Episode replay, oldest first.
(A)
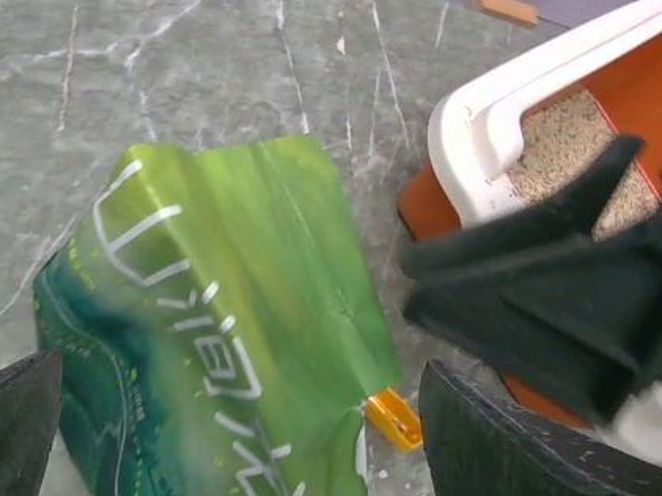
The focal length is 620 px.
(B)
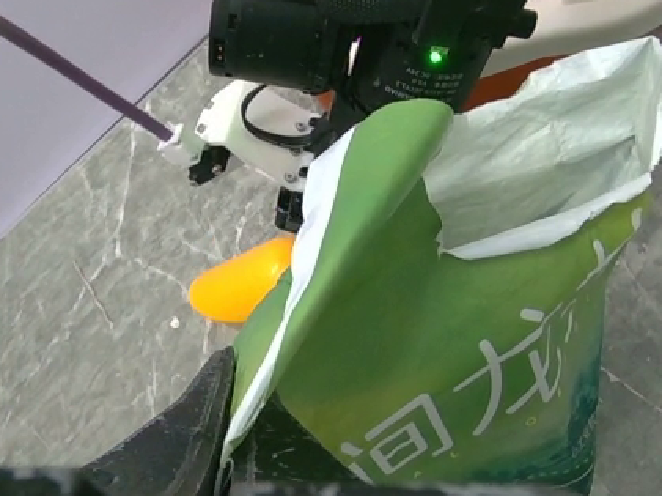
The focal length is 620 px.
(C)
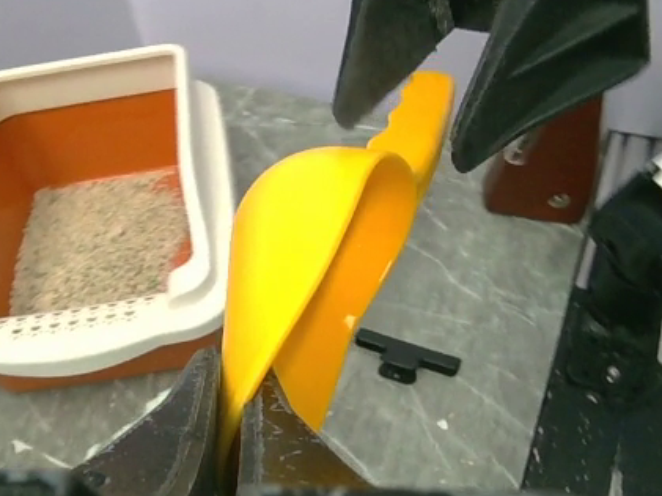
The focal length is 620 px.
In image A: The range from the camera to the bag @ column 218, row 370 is 22 centimeters.
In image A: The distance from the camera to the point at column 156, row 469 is 24 centimeters.
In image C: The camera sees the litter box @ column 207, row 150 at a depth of 62 centimeters.
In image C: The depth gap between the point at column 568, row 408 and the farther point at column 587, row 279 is 10 centimeters.
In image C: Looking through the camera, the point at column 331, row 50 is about 89 centimeters away.
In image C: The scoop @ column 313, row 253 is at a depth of 14 centimeters.
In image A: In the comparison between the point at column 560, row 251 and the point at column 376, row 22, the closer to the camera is the point at column 560, row 251.
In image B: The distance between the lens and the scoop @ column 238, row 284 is 46 centimeters.
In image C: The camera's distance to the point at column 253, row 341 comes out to 13 centimeters.
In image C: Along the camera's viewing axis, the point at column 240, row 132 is 85 centimeters out.
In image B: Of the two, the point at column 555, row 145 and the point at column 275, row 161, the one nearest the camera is the point at column 555, row 145.
